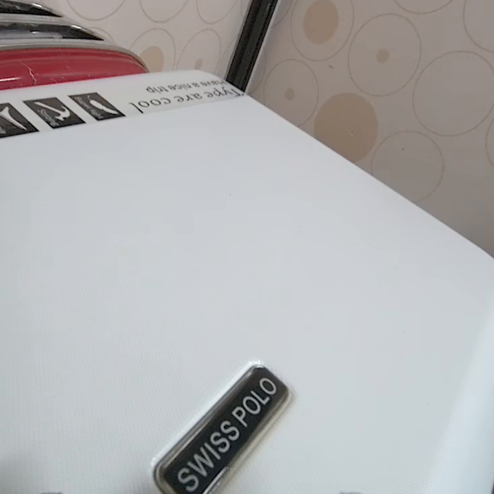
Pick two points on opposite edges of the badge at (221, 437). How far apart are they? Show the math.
True span ≈ 1.4 cm
Edge pixels: (202, 420), (241, 454)
Apparent span = √((241 - 202)² + (454 - 420)²) = 52 px
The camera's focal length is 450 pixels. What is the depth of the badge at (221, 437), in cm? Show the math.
Distance from the camera = focal length × true span / apparent span = 450 × 1.4 / 52 = 12.1 cm
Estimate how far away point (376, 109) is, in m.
0.698
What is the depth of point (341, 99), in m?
0.725
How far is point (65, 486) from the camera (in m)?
0.113
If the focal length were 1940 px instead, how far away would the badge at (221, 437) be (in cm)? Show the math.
Distance from the camera = focal length × true span / apparent span = 1940 × 1.4 / 52 = 52.2 cm
